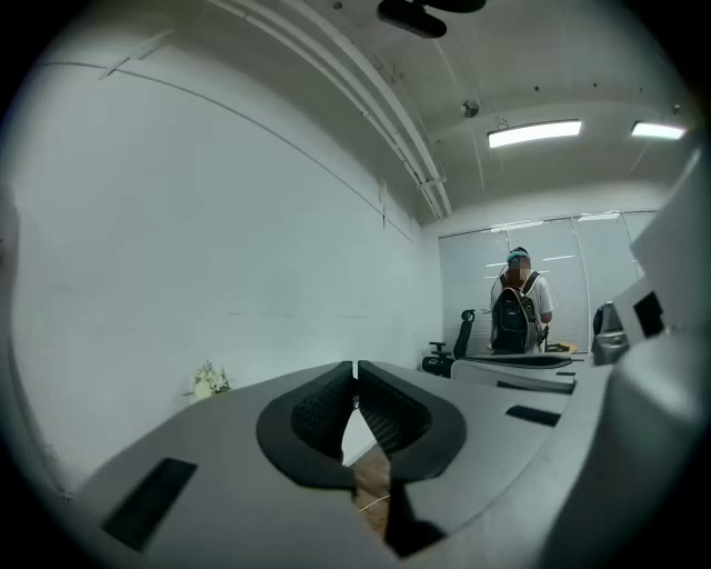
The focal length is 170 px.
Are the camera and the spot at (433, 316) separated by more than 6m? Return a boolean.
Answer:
false
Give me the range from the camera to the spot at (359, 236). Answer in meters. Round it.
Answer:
1.3
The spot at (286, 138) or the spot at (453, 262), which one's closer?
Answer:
spot at (286, 138)
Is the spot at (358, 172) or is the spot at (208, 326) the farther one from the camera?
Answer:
spot at (358, 172)
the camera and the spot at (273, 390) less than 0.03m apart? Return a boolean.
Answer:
false
